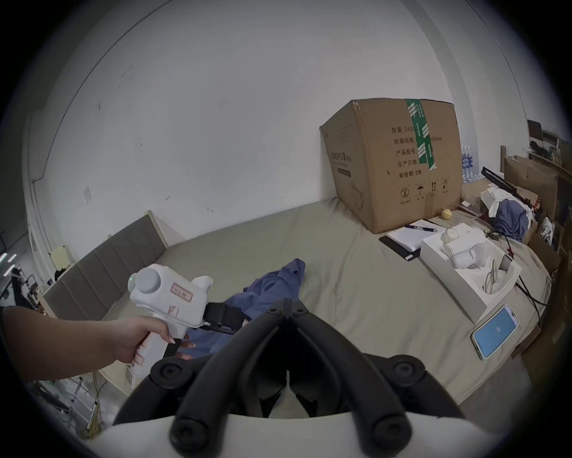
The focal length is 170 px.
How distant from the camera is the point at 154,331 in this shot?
0.501ft

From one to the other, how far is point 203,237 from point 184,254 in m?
0.228

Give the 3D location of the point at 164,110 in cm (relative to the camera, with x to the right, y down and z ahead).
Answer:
(-93.5, -91.7, 86.5)

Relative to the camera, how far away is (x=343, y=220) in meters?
0.792

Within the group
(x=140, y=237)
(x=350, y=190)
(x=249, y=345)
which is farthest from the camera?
(x=140, y=237)

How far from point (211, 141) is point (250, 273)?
0.950 metres

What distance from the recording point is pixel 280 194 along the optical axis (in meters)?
1.163

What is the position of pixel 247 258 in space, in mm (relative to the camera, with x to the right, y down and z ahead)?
(-164, 127, 711)

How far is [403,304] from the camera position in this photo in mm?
307

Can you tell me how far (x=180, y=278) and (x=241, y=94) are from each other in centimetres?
118.3

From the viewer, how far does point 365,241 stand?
0.579 meters

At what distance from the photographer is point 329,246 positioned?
2.059 ft

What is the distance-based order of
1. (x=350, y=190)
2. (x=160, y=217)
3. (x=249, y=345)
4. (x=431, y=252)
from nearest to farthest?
1. (x=249, y=345)
2. (x=431, y=252)
3. (x=350, y=190)
4. (x=160, y=217)

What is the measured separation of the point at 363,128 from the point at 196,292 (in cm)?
61.3

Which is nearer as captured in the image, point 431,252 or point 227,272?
point 431,252

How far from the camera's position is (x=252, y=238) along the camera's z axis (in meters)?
0.894

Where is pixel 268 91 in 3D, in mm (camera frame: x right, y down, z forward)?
(-114, -895, 868)

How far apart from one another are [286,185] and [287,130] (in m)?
0.369

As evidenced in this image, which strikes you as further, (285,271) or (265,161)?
(265,161)

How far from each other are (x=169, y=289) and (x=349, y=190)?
0.838 meters

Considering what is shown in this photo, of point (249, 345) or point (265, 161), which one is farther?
point (265, 161)

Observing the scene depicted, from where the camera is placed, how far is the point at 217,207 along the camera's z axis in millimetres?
1205

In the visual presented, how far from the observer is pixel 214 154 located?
104.3 cm
